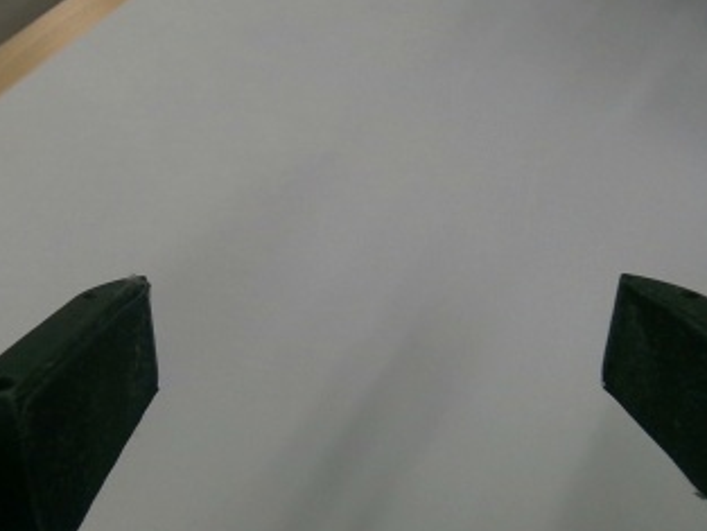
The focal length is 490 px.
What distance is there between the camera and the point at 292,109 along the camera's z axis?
264mm

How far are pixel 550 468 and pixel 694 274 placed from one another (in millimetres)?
95

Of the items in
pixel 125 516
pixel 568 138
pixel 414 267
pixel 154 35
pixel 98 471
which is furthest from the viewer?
pixel 154 35

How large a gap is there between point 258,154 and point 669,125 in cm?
19.4

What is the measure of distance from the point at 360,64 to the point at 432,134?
0.225 feet

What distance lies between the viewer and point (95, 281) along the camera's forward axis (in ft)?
0.726

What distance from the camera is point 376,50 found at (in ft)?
0.924

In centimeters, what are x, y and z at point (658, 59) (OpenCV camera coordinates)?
(15.2, -10.3, 25.2)

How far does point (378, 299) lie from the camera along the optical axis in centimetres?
20.2

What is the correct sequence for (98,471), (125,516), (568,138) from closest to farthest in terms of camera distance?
1. (98,471)
2. (125,516)
3. (568,138)

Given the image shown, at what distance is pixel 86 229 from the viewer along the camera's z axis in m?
0.238

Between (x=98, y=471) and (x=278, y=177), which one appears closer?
(x=98, y=471)

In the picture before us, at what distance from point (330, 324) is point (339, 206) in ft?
0.193

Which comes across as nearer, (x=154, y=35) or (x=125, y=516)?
(x=125, y=516)

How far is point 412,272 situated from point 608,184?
0.311 feet

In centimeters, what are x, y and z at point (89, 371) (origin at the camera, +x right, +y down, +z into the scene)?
(-3.9, 1.6, 7.0)

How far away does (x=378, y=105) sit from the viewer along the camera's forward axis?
0.259 meters

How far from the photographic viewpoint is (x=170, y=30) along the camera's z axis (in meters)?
0.316

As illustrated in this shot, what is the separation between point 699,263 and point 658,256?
0.014 metres

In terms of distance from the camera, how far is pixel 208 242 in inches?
8.88

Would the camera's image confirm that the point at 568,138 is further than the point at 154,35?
No

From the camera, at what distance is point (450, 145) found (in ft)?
0.784

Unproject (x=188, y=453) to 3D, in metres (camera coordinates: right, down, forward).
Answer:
(-0.061, 0.070, 0.178)
